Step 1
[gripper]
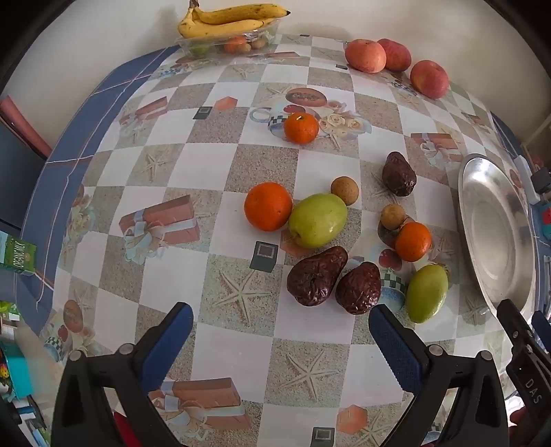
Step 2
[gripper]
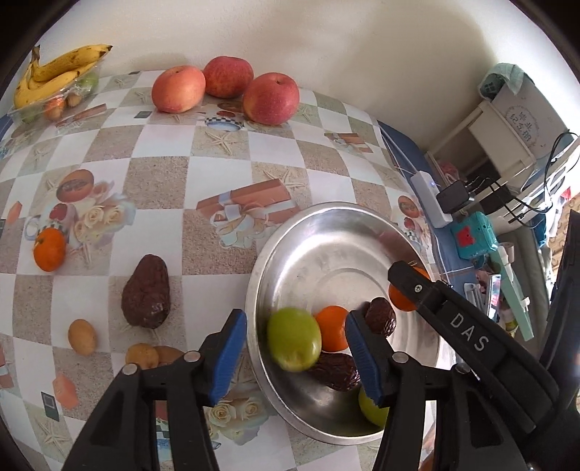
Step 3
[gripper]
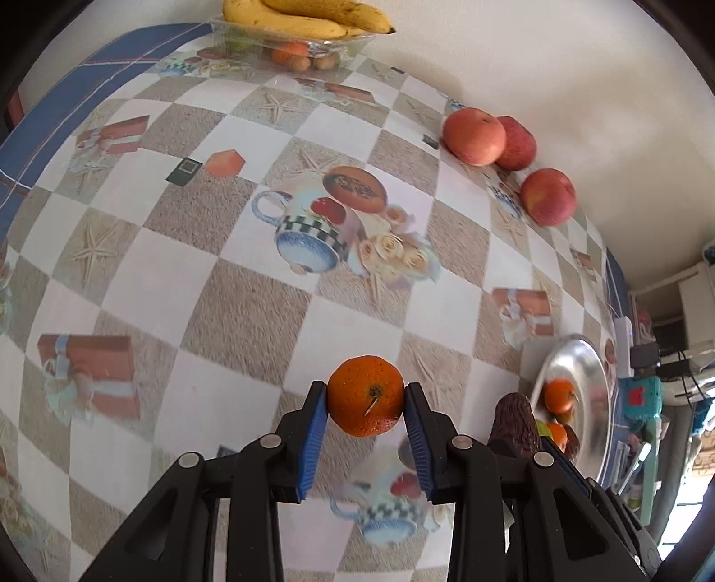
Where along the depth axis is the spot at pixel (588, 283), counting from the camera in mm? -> 325 millimetres
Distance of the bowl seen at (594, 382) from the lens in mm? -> 242 millimetres
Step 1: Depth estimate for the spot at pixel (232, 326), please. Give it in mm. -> 163 millimetres
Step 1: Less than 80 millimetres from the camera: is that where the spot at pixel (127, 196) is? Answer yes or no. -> no
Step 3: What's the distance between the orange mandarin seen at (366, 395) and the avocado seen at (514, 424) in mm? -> 85 millimetres
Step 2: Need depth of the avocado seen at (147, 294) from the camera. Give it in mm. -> 120 millimetres
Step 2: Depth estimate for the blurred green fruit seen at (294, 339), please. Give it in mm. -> 145 millimetres
